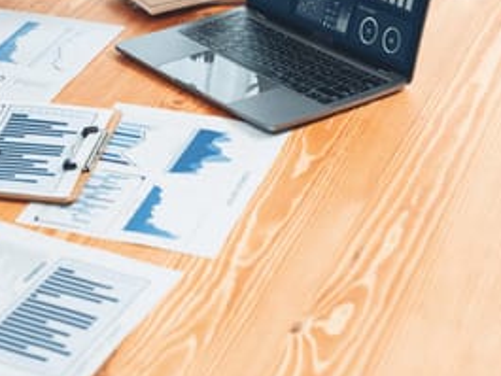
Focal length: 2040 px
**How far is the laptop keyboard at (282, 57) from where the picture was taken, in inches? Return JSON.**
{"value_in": 91.2}

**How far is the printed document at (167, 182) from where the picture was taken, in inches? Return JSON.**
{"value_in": 82.9}

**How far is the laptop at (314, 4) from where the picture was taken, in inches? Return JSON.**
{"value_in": 92.7}

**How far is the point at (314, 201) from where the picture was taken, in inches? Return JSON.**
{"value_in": 81.4}

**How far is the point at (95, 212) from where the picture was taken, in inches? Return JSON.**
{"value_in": 81.3}

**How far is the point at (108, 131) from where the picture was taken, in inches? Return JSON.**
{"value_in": 86.2}

